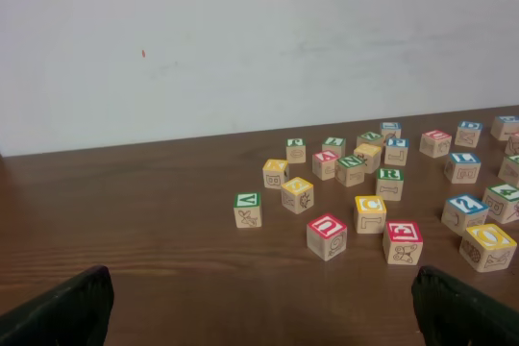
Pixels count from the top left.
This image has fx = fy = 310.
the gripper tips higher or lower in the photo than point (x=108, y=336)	higher
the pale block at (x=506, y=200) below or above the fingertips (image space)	above
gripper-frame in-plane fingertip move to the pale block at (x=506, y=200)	0.257m to the right, 0.095m down
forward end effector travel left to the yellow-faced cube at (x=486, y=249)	0.144m
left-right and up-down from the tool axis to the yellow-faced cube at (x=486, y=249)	0.199m to the right, 0.107m down
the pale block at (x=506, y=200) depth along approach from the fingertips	0.207m
